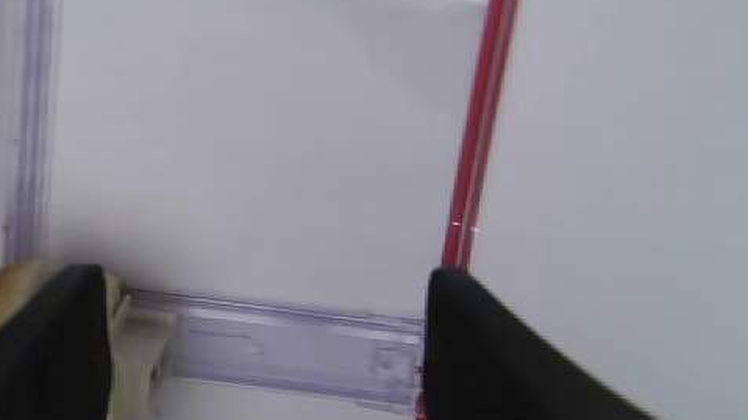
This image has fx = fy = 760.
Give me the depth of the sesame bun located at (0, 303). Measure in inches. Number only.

9.3

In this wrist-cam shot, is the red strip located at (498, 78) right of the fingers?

Yes

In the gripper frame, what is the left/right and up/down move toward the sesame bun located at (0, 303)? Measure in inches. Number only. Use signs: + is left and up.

(3.2, -2.6)

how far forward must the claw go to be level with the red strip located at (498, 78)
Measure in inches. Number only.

6.3

